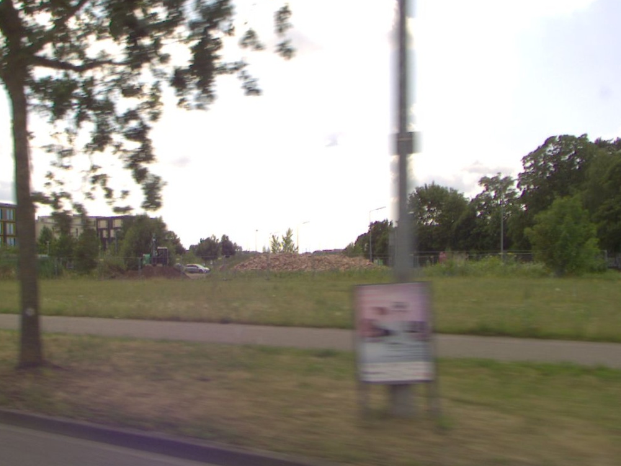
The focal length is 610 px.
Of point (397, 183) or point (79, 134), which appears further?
point (79, 134)

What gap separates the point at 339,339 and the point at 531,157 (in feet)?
230

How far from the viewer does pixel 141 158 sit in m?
10.4

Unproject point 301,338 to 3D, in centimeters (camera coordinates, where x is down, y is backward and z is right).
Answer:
(191, -1144, -20)

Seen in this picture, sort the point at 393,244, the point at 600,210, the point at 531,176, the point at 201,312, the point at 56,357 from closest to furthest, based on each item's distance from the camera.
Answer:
the point at 393,244 → the point at 56,357 → the point at 201,312 → the point at 600,210 → the point at 531,176

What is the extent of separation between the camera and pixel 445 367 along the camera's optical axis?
336 inches

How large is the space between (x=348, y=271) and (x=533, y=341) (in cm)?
4041

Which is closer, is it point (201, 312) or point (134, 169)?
point (134, 169)

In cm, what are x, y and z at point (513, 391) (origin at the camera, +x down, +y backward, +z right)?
(171, -710, 222)

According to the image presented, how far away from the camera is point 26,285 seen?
7.70m

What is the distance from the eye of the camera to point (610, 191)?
228 ft

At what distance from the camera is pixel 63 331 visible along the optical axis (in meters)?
12.1

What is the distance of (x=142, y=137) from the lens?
10.0 meters

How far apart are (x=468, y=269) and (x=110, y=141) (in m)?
44.5

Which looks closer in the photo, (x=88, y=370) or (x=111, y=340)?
(x=88, y=370)

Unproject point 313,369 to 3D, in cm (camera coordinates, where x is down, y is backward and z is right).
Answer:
(178, -825, 2)

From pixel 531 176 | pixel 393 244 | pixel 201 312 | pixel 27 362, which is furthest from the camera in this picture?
pixel 531 176

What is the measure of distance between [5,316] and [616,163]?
206 ft

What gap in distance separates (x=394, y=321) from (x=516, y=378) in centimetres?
293

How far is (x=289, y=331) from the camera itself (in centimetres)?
1252

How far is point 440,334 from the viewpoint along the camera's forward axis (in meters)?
12.1

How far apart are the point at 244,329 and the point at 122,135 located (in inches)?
188

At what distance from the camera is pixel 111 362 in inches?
343
